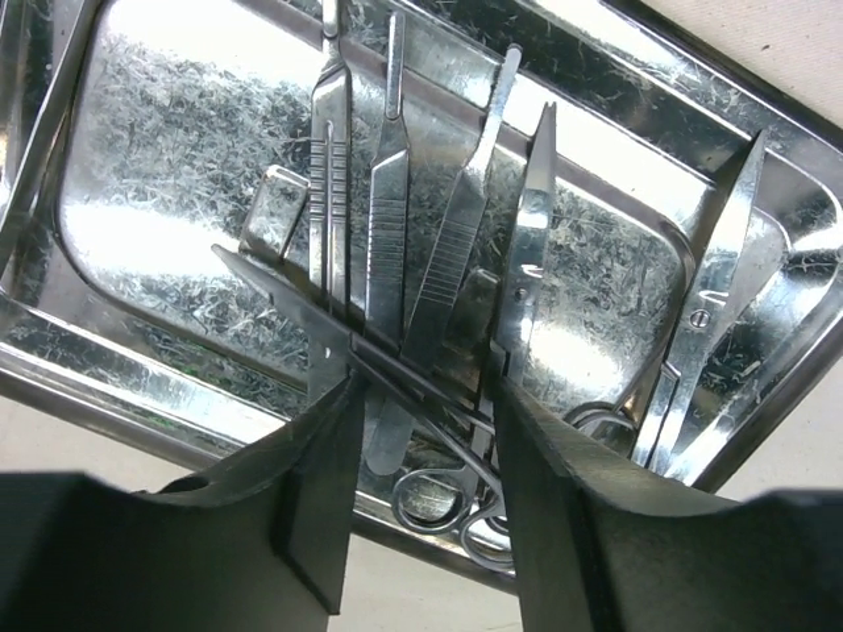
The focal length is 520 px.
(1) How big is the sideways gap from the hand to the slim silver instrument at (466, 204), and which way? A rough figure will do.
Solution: right by 1 cm
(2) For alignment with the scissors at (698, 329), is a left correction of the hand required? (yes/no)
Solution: no
